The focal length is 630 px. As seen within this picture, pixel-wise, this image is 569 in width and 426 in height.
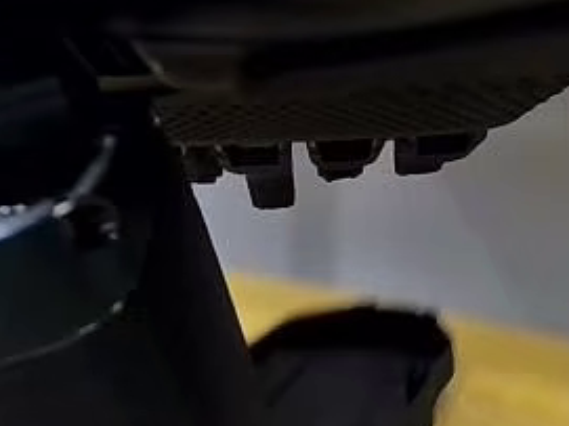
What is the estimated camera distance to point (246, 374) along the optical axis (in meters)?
0.07

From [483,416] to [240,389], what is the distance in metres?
0.37

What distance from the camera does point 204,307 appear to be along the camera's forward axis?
62 mm

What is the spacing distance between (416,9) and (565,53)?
15mm

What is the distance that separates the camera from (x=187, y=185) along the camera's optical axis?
64mm

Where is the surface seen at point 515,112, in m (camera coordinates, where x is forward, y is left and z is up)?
(0.072, -0.026, 0.011)

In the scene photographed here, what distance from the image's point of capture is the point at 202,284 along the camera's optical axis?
62 millimetres

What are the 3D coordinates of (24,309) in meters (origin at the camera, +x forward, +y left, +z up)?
(0.053, 0.022, -0.008)

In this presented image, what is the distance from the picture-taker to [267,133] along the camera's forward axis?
74 mm

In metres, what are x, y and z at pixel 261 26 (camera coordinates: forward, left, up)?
(0.055, 0.002, 0.015)

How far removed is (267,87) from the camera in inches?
2.48

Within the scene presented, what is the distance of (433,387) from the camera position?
1.247 ft

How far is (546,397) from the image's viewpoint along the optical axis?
0.42 m

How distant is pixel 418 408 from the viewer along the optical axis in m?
0.35

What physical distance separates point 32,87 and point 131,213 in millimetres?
14

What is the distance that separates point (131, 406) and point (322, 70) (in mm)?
35
